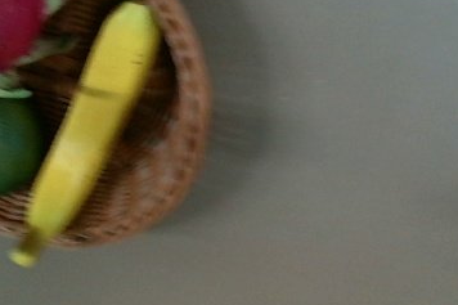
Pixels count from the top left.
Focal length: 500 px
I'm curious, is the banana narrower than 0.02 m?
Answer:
No
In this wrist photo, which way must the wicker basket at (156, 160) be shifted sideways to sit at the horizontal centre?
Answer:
right
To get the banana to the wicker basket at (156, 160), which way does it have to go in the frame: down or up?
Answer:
down
